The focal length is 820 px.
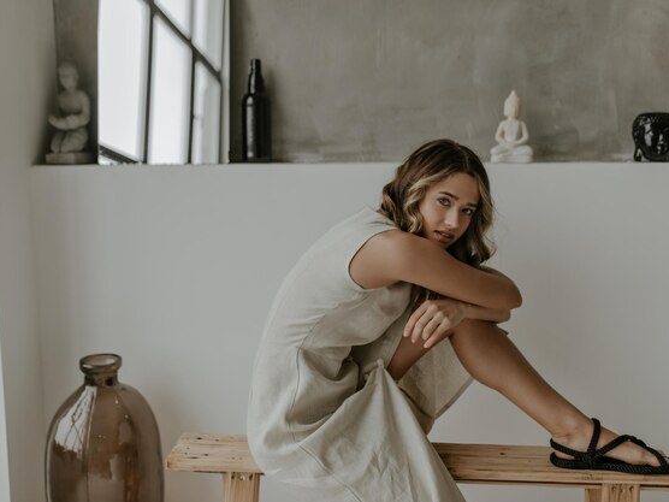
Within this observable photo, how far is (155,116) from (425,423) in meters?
1.06

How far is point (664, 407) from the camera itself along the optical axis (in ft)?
6.76

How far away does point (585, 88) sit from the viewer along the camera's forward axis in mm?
2136

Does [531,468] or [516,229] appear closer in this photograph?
[531,468]

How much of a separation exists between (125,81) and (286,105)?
1.41 ft

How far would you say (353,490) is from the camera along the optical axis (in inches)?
60.8

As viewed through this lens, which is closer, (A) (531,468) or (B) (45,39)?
(A) (531,468)

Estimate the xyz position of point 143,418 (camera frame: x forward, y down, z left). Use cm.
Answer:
(199, 41, 47)

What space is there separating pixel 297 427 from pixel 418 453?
238 millimetres

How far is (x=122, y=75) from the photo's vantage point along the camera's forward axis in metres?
2.15

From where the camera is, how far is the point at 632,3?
211cm

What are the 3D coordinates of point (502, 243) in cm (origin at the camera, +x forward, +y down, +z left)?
(203, -2, -42)

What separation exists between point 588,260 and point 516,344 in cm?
28

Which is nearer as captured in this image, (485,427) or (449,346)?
(449,346)

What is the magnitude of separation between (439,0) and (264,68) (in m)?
0.50

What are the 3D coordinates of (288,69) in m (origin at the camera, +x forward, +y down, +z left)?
(2.20, -0.49, 0.12)

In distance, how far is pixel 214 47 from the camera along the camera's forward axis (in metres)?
2.18

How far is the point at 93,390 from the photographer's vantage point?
6.40 ft

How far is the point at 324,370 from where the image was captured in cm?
166

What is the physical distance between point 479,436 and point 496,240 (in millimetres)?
519

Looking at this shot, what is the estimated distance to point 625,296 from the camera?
2.03m
